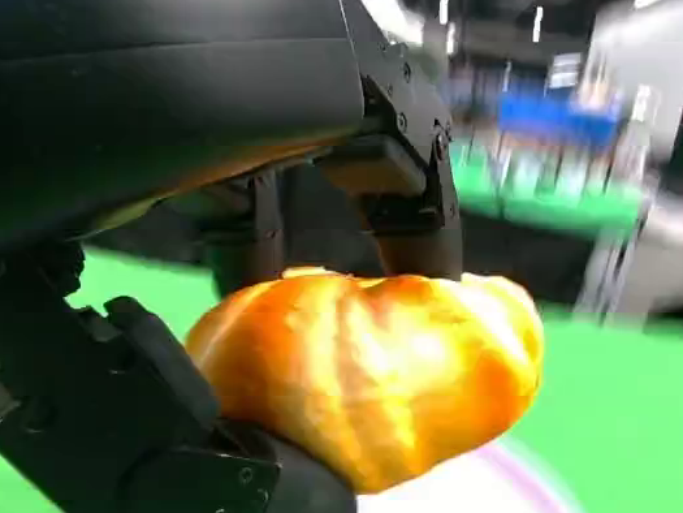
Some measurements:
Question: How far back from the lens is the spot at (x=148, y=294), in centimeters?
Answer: 46.4 cm.

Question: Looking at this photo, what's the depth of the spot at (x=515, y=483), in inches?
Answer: 9.6 in.

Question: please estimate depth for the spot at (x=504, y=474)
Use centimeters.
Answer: 25.1 cm.

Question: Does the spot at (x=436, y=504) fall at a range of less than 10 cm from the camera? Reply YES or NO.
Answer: NO.

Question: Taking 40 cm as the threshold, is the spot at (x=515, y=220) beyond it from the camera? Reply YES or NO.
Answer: YES.

